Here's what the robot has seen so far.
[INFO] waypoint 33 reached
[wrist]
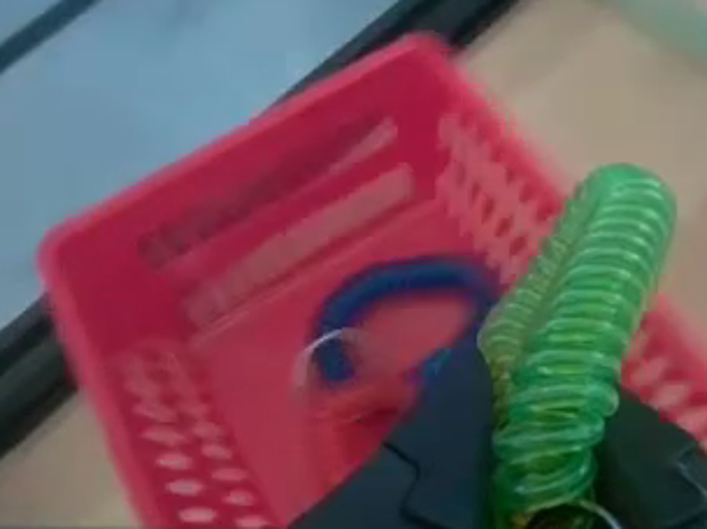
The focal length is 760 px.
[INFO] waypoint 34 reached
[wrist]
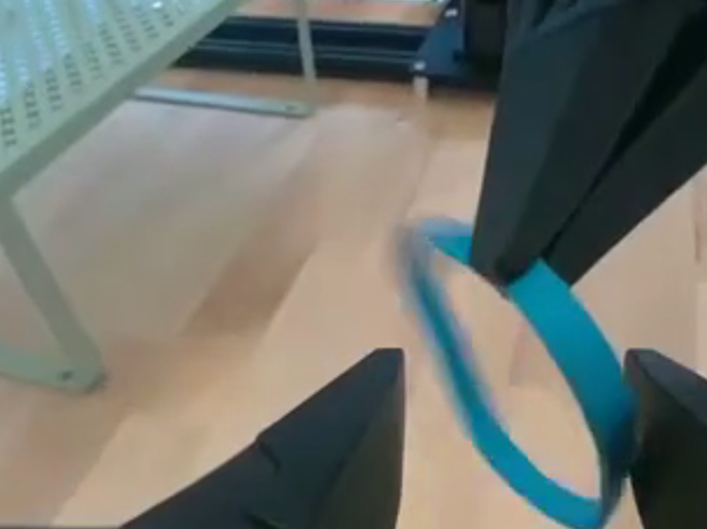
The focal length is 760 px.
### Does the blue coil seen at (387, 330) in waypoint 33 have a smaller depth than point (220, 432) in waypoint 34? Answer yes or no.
Yes

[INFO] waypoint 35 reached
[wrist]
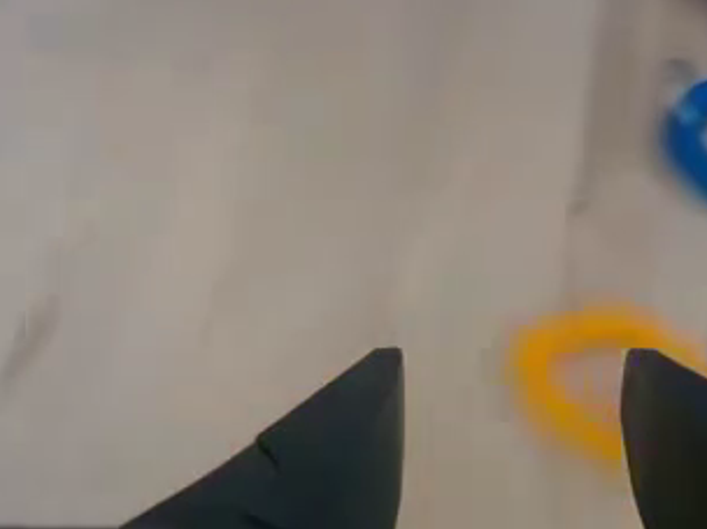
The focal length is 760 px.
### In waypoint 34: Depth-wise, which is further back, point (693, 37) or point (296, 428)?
Point (693, 37)

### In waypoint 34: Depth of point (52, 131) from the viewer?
0.355 m

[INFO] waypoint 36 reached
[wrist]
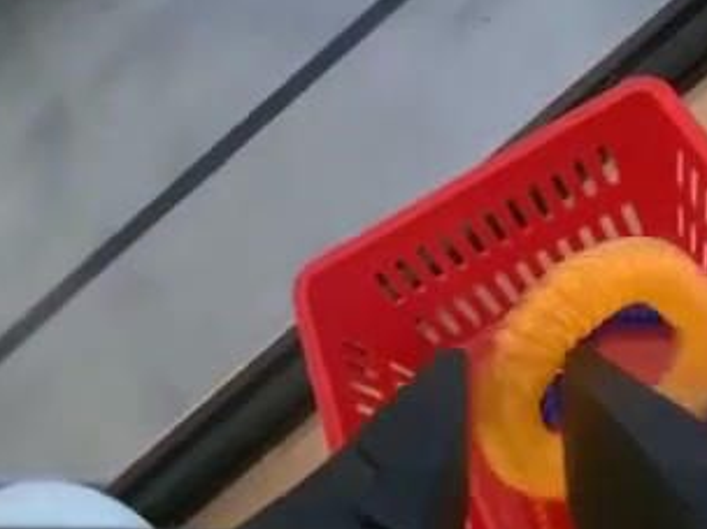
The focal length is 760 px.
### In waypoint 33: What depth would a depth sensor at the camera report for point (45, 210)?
1.104 m

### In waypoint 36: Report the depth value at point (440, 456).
0.072 m

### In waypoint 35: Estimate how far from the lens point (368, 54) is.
0.226 m

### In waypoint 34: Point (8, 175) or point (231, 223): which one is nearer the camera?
Point (8, 175)

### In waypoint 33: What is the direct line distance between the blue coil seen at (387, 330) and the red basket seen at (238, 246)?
0.048 m

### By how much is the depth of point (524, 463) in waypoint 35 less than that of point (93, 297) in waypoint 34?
0.274 m

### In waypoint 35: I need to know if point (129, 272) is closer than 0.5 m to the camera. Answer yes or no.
Yes

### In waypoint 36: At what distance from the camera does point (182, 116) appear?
1.839 m

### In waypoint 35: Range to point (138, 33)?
0.226 m

